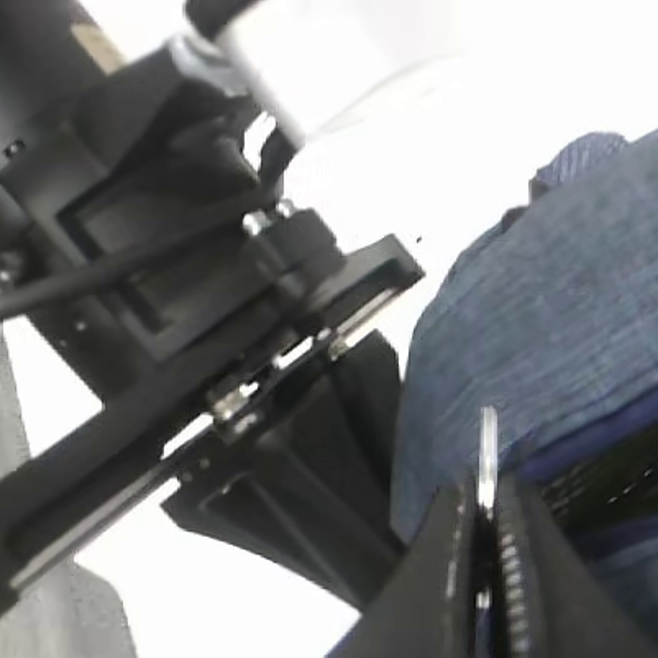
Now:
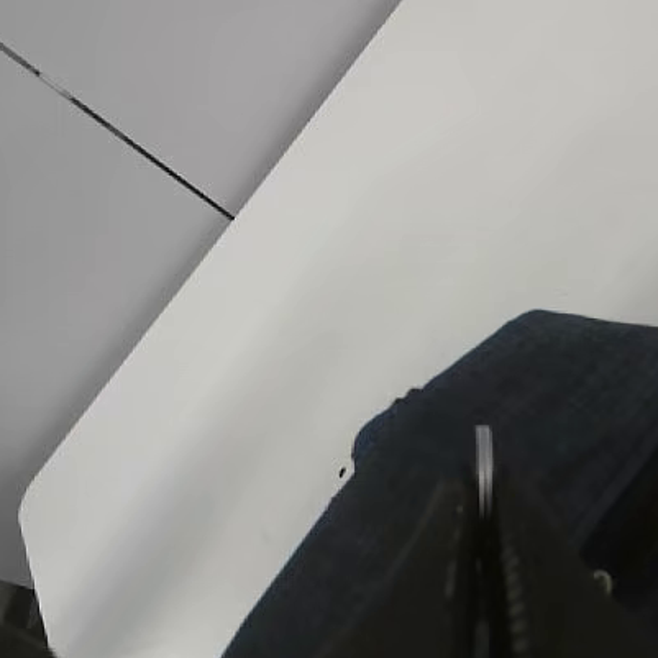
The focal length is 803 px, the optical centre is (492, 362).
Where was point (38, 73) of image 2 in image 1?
out of view
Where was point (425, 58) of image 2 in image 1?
out of view
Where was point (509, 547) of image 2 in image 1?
on the gripper
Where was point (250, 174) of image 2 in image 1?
out of view
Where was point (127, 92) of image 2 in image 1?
out of view
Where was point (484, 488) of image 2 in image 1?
on the gripper
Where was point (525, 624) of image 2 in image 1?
on the gripper
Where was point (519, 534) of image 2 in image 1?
on the gripper
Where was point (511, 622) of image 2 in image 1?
on the gripper
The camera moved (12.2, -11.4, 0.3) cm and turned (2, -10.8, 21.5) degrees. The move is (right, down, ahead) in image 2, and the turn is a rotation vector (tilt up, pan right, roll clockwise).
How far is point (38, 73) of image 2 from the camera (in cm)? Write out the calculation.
In image 1: out of view, so can't triangulate
Depth ≈ 67.3 cm
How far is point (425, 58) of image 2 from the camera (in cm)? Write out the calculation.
In image 1: out of view, so can't triangulate
Depth ≈ 70.7 cm
